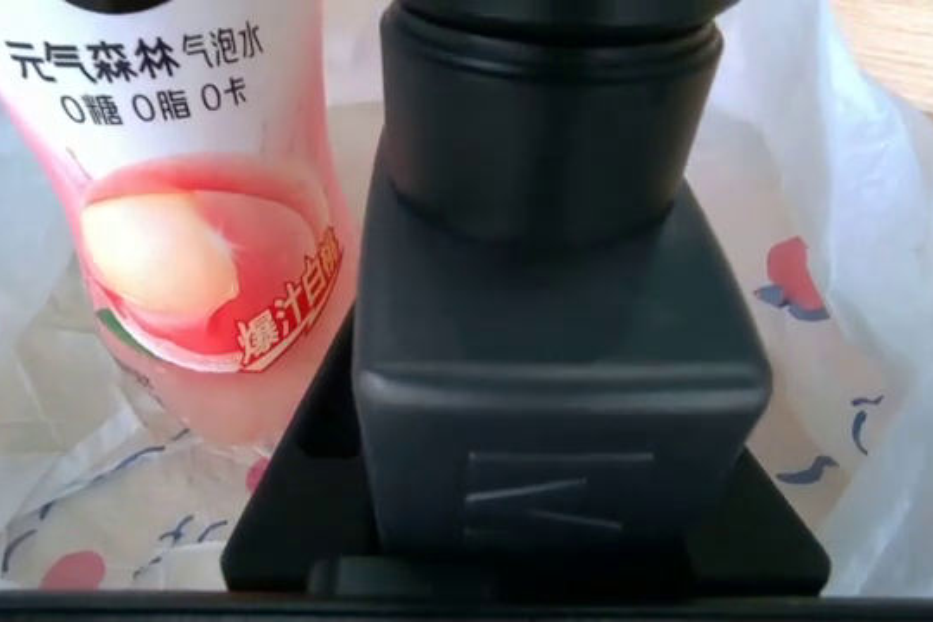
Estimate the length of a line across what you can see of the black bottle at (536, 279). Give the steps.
Actual span: about 3.9 cm
Edges: (361, 279), (735, 279)
Apparent span = 735 - 361 = 374 px
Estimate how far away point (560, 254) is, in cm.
6.1
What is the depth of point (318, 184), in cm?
12.0
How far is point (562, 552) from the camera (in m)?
0.07
